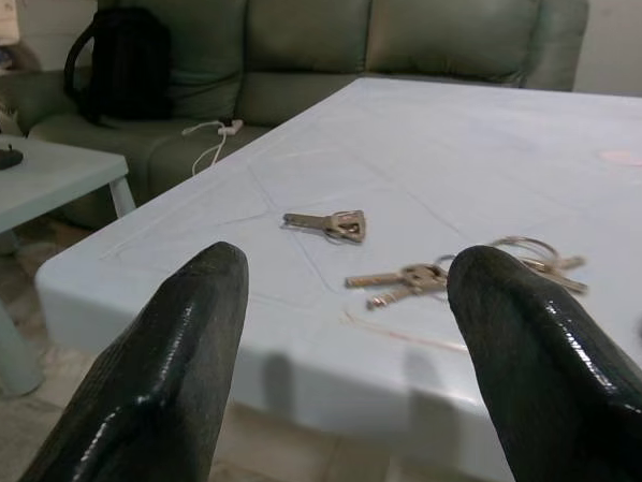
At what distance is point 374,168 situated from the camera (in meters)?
0.407

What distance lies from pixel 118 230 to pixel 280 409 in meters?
0.170

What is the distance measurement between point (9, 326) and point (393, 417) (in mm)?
1094

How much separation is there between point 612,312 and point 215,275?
0.219 m

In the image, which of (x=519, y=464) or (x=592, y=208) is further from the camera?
(x=592, y=208)

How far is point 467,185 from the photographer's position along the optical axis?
1.227ft

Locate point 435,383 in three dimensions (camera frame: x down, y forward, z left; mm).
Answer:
(59, 177, -47)

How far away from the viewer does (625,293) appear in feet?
0.765

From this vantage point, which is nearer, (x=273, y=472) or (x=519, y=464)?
(x=519, y=464)

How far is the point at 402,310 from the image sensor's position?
0.718ft

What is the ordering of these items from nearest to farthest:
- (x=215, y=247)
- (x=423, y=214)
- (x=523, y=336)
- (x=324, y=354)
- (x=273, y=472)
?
(x=523, y=336) < (x=215, y=247) < (x=324, y=354) < (x=423, y=214) < (x=273, y=472)

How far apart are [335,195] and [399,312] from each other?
5.88 inches

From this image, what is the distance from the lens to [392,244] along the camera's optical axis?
10.90 inches

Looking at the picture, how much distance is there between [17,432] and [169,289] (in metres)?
1.162

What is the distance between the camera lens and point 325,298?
0.226 m

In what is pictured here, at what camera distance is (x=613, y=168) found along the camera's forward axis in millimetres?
422

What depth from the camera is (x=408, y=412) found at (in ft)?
0.567

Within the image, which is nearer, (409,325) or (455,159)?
(409,325)

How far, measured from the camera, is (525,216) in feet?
1.046

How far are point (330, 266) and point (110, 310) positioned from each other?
0.391 ft

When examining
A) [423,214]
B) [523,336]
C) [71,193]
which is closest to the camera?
[523,336]

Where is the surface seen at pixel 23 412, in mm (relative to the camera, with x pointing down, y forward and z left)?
(397, 989, 689)

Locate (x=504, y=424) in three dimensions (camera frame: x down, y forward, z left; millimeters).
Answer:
(33, 78, -33)
